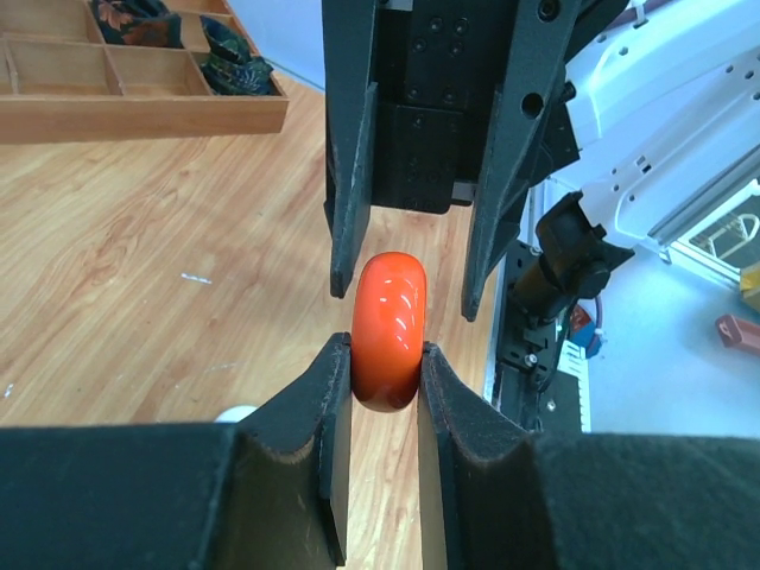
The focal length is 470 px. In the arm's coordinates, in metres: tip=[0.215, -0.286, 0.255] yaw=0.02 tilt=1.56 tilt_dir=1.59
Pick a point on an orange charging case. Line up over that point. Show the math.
Orange charging case: at (388, 315)
Spot straight below the gripper: (385, 346)
Gap right in the picture ≈ -0.009 m
Gap up in the picture ≈ -0.009 m, after correcting for the viewing angle (in raw pixels, the point is above the landing spot)
Picture right, in the arm's axes = (cos(yaw), sin(yaw)) = (cos(0.02), sin(0.02)) = (1.000, 0.020)
Picture up, in the arm's axes = (-sin(yaw), cos(yaw)) = (-0.020, 1.000)
Move = gap right × picture right + gap up × picture up = -0.009 × (1.000, 0.020) + (-0.009) × (-0.020, 1.000) = (-0.009, -0.009) m
Target = tip + move = (0.215, -0.286) + (-0.009, -0.009) = (0.206, -0.295) m
Length of the move = √((-0.009)² + (-0.009)²) = 0.013 m
Lined up before the move (within 0.02 m)? 0.013 < 0.02, so yes
